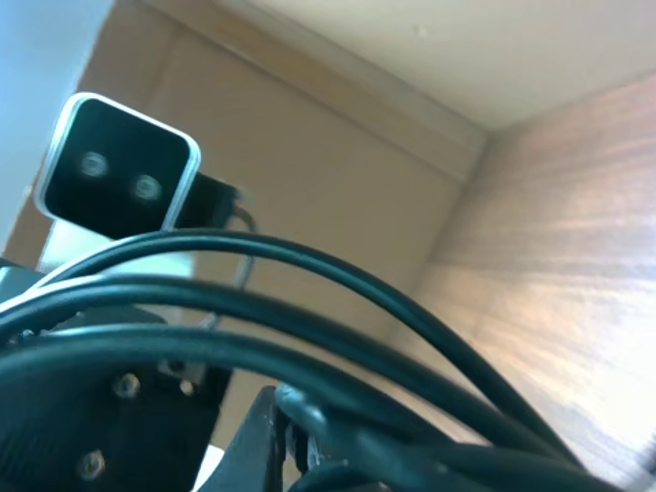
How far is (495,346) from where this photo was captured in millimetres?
565

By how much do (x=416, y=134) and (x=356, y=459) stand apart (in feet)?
2.76

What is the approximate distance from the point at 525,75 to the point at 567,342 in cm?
39.1

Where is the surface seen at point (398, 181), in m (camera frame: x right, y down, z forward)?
(0.132, -0.123, 0.855)

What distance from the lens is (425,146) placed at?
2.805 ft

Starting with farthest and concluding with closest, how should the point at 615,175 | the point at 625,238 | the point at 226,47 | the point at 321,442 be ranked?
the point at 226,47 > the point at 615,175 > the point at 625,238 > the point at 321,442

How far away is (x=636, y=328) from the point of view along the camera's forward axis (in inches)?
15.76

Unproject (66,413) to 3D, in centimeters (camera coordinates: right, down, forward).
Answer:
(-6.6, 4.2, 10.7)

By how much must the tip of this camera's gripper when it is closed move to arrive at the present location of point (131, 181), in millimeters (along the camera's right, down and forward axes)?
(-56, -55, 43)

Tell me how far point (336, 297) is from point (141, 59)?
0.57 meters

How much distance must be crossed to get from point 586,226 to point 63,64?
7.395 feet

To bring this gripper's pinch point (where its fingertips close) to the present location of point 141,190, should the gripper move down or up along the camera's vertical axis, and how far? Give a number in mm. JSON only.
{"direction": "up", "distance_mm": 52}

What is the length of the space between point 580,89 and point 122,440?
701 mm

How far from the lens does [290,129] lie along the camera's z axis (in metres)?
0.82

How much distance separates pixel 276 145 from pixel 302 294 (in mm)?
283

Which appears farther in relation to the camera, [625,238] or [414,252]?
[414,252]

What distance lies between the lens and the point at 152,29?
0.78 metres

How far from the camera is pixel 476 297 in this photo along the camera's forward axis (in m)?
0.66

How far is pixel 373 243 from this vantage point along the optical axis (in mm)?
859

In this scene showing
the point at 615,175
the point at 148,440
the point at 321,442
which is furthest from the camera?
the point at 615,175

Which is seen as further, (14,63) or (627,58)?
(14,63)

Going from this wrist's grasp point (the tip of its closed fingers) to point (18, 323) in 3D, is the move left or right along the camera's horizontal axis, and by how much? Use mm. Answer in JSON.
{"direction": "left", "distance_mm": 49}

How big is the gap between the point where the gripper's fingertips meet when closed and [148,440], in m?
0.06

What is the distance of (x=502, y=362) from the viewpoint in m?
0.54

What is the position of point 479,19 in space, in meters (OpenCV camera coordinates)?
(0.192, -0.289, 0.578)

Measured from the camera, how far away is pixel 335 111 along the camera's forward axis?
0.83 m

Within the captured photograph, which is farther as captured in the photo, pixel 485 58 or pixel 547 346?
pixel 485 58
